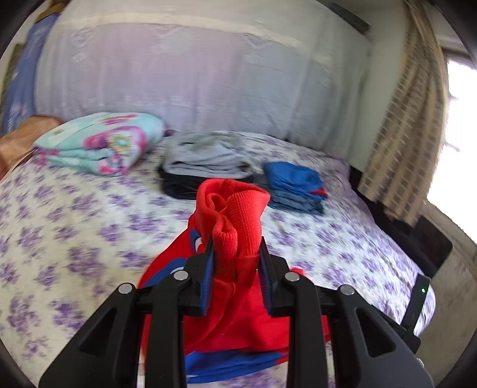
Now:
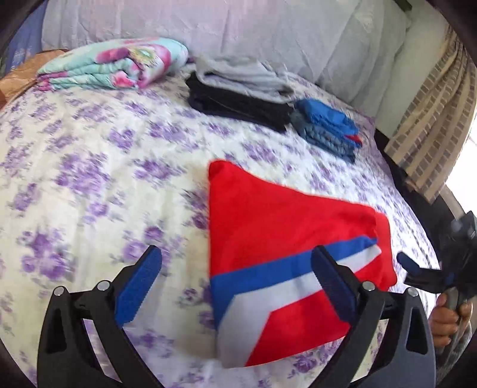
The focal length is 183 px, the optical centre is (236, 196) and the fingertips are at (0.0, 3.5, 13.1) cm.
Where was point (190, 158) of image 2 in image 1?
[160, 248]
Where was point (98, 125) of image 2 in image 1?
[91, 219]
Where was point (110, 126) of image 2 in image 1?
[100, 220]
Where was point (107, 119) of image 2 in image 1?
[97, 213]
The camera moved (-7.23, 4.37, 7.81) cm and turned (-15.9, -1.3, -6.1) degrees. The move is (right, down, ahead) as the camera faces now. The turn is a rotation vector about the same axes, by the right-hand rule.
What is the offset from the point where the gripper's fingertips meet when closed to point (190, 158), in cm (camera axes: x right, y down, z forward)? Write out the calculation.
Match in image 1: (160, 248)
Lens distortion: too large to triangulate
Depth by eye ≈ 23.8 cm
Right of the camera ≈ -6.2 cm
Down from the camera ≈ -5.1 cm
From the fingertips = (right, down, depth) − fingertips = (-6.2, -5.1, 23.8) − (0.0, 3.5, 13.1) = (-6.2, -8.6, 10.7) cm
If I closed now, would that point be between the fingertips? no
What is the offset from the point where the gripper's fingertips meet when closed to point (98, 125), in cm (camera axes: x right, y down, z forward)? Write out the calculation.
Match in image 1: (91, 219)
Lens distortion: too large to triangulate
Depth by eye ≈ 19.7 cm
Right of the camera ≈ -20.1 cm
Down from the camera ≈ -10.4 cm
From the fingertips = (right, down, depth) − fingertips = (-20.1, -10.4, 19.7) − (0.0, 3.5, 13.1) = (-20.1, -13.9, 6.6) cm
If I closed now, would that point be between the fingertips? no
